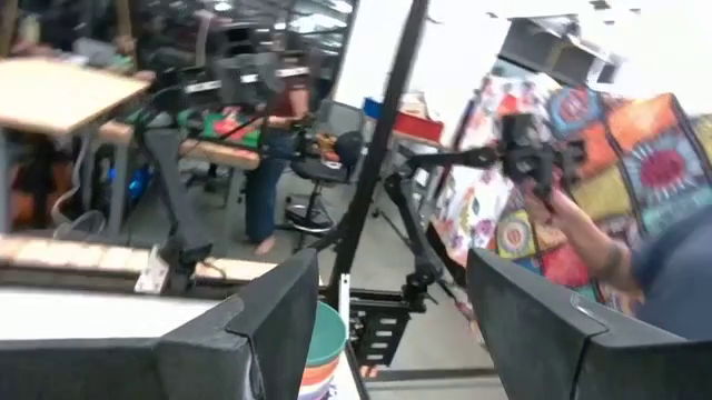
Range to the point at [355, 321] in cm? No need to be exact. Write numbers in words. ninety-eight centimetres
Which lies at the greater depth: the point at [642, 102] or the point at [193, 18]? the point at [193, 18]
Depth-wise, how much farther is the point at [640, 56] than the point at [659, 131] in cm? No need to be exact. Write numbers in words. one hundred twenty-nine centimetres
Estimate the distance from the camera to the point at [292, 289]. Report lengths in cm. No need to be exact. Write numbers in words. eight centimetres
